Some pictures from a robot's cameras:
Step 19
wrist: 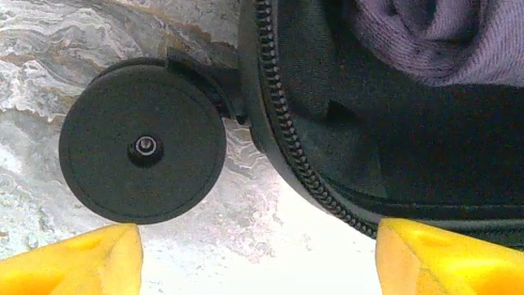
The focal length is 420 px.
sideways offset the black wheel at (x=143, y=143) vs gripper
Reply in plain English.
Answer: Something like 4.1 centimeters to the left.
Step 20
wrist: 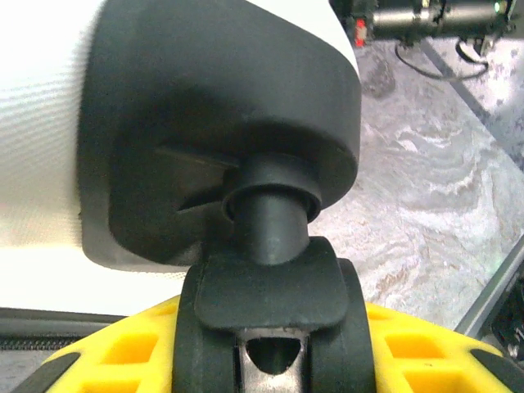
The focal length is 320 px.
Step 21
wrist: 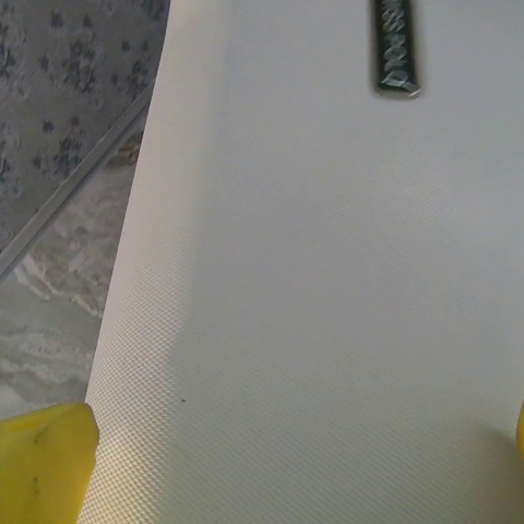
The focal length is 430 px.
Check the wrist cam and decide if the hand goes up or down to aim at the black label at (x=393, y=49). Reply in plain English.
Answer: Nudge it up.
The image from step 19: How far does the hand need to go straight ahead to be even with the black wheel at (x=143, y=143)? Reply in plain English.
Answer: I'd say 5.9 centimeters.
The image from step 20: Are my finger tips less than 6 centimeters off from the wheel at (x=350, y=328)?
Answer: Yes.
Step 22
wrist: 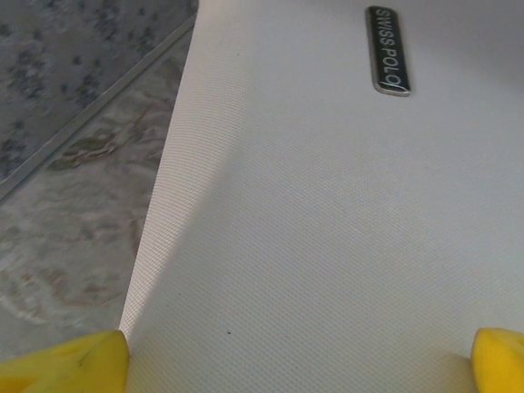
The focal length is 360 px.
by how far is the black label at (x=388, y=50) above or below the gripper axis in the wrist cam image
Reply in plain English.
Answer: 7.1 centimeters up.
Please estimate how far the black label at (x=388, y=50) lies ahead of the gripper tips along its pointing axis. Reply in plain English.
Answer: Approximately 9.5 centimeters.
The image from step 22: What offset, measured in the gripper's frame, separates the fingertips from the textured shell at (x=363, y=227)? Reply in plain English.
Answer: 1.9 centimeters to the right, 2.2 centimeters up and 2.9 centimeters forward, gripper frame.
